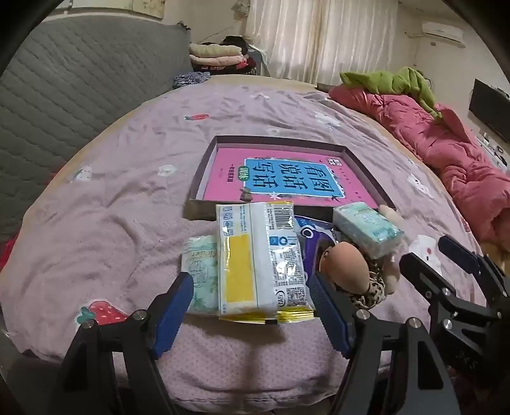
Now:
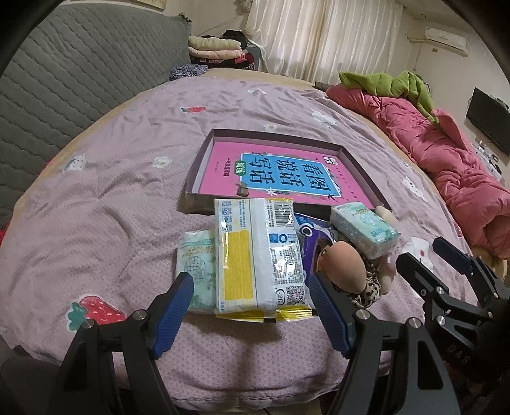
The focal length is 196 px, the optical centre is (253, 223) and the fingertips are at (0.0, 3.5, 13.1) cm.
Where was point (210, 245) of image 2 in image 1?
[213, 250]
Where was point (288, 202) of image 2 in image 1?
[289, 205]
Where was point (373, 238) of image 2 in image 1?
[375, 237]
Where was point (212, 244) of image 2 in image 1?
[214, 249]
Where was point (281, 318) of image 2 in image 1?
[282, 319]
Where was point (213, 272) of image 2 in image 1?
[215, 276]
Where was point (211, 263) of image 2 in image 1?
[213, 267]
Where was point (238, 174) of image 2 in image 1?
[242, 179]
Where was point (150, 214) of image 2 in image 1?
[156, 222]
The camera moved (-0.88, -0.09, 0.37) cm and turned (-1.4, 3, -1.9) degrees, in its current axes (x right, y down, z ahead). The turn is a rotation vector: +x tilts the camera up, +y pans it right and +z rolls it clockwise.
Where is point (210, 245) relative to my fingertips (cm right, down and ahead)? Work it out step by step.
Same point in image 1: (213, 250)
Lens distortion: small
With the camera's turn undone = (213, 250) rotated by (1.4, -3, 1.9) degrees = (202, 244)
Shift in x = 202 - 210 = -8 px, too small to triangulate
Depth by eye ~ 17.3 cm
Right of the camera = (x - centre x) * depth / focal length = (210 - 253) * 17.3 / 196 = -3.8 cm
Down from the camera = (y - centre y) * depth / focal length = (245 - 223) * 17.3 / 196 = 1.9 cm
From the fingertips = (right, down, depth) - fingertips = (-3.8, 1.9, 17.3) - (0.0, 3.5, 13.1) = (-3.8, -1.6, 4.2) cm
Would closing now pinch that exact spot? no
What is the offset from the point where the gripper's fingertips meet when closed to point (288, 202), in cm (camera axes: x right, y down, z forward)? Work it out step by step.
Same point in image 1: (289, 205)
Lens distortion: small
With the camera's turn undone = (289, 205) rotated by (1.4, -3, 1.9) degrees = (279, 201)
Shift in x = 279 - 288 = -9 px, too small to triangulate
Depth by eye ~ 18.3 cm
Right of the camera = (x - centre x) * depth / focal length = (288 - 253) * 18.3 / 196 = 3.3 cm
Down from the camera = (y - centre y) * depth / focal length = (202 - 223) * 18.3 / 196 = -2.0 cm
From the fingertips = (right, down, depth) - fingertips = (3.3, -2.0, 18.3) - (0.0, 3.5, 13.1) = (3.3, -5.5, 5.2) cm
Would closing now pinch that exact spot? no
